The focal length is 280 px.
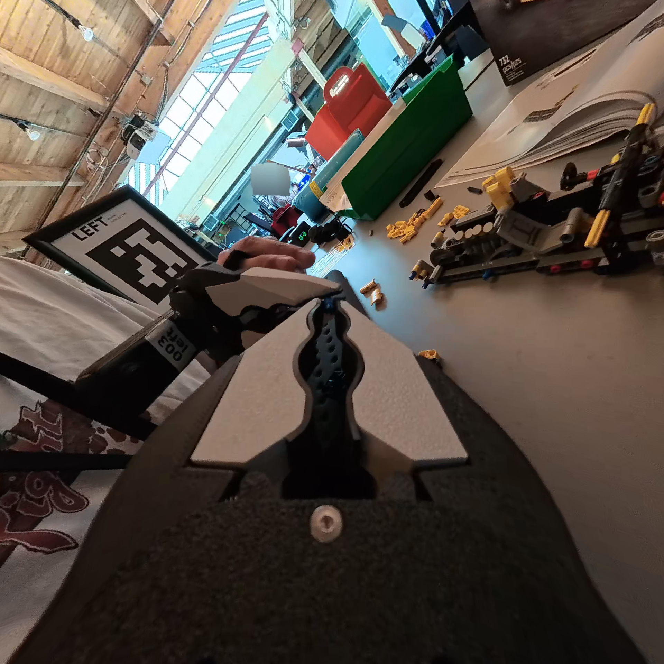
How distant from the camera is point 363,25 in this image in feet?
15.613

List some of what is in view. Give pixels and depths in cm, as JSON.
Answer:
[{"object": "partly built dark chassis", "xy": [538, 233], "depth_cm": 19.5}, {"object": "green bin", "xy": [406, 154], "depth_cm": 52.6}, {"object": "open booklet", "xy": [574, 118], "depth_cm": 23.3}, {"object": "small blue pin", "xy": [328, 304], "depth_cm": 14.1}, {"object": "grey table", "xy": [503, 359], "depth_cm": 17.9}]

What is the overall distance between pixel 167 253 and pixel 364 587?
750mm

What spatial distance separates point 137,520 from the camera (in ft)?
0.176

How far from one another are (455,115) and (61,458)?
2.353ft

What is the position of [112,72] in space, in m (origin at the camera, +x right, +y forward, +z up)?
(-2.878, 3.660, 3.405)

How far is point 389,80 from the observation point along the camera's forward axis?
4.621 metres

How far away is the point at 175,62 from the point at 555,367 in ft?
19.377

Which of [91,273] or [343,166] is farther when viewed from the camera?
[343,166]

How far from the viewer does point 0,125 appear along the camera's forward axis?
2.985m

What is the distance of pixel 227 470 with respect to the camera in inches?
2.46

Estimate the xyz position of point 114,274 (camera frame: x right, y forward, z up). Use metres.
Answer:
(-0.437, 0.560, 0.115)

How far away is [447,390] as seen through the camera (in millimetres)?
82

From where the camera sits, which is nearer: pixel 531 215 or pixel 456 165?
pixel 531 215

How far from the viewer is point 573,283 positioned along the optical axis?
0.577ft

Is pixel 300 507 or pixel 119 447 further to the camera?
pixel 119 447

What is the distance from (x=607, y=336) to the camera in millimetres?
145

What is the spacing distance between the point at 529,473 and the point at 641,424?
102mm
